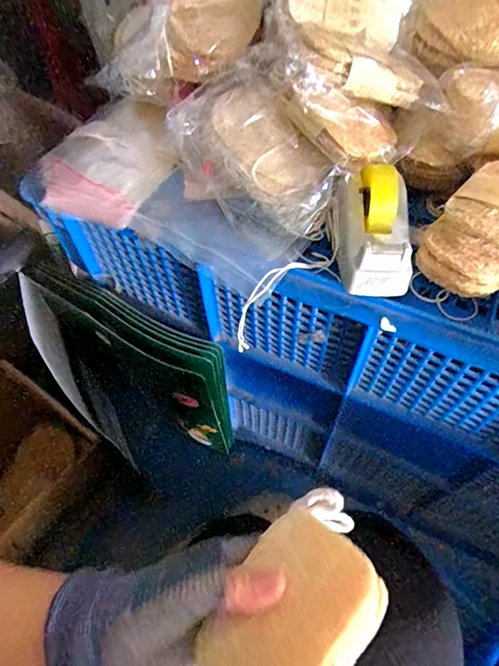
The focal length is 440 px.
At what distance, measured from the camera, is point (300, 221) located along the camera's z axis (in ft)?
1.276

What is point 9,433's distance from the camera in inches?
26.54

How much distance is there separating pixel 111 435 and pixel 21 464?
0.141 m

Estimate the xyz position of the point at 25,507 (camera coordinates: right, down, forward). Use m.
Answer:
(-0.364, 0.283, 0.719)

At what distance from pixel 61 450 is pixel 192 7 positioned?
63.6 cm

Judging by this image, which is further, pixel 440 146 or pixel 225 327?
pixel 225 327

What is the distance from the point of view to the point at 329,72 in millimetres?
346

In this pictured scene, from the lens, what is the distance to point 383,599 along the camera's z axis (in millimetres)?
228

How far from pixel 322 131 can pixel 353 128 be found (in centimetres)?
2.6

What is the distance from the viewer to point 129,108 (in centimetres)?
46.1

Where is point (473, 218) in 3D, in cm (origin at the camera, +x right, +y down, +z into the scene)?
(16.5, -8.4, 32.7)

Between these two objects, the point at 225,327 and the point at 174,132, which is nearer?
the point at 174,132

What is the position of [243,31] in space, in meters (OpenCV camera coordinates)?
(-0.005, -0.280, 0.412)

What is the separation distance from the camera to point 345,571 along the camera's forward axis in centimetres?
22.6

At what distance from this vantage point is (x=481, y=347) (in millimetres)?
345

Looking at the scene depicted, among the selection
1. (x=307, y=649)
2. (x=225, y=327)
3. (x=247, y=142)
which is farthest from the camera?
(x=225, y=327)

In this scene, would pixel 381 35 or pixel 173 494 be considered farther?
pixel 173 494

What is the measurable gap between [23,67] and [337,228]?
667mm

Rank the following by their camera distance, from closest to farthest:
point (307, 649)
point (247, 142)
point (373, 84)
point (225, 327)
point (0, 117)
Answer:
point (307, 649) → point (373, 84) → point (247, 142) → point (225, 327) → point (0, 117)

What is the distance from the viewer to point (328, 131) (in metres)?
0.370

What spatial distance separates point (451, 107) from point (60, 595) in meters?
0.449

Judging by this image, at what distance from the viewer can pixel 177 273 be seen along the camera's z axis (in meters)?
0.462

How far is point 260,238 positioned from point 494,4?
0.997 feet
